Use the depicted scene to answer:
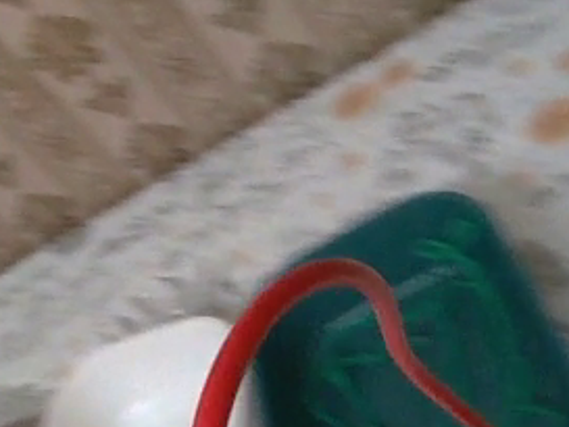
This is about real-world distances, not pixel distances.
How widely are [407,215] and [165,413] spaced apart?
0.754ft

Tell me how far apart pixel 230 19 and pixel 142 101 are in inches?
4.33

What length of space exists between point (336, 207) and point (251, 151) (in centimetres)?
13.1

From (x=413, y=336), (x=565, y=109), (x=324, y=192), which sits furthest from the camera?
(x=324, y=192)

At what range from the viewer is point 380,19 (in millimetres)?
716

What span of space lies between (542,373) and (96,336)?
37.9cm

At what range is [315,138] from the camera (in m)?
0.696

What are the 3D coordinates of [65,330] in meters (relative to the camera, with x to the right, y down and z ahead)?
(-0.198, 0.105, 0.715)

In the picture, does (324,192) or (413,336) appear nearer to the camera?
(413,336)

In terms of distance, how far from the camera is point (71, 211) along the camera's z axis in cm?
81.0

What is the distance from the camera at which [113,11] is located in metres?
0.674

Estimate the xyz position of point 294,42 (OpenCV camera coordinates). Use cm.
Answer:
(0.7, -14.7, 71.9)

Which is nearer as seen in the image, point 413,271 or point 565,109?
point 413,271

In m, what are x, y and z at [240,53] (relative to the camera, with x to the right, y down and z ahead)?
(-0.040, -0.139, 0.718)

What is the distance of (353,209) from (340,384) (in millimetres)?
149

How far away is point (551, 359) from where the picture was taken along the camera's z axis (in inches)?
16.55

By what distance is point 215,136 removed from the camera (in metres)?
0.774

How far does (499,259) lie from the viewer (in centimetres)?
46.3

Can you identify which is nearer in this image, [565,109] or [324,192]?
[565,109]

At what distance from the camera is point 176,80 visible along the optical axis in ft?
2.387

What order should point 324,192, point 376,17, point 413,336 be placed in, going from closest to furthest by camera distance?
1. point 413,336
2. point 324,192
3. point 376,17

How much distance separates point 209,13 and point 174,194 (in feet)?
0.550

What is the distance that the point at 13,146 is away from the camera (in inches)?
29.50
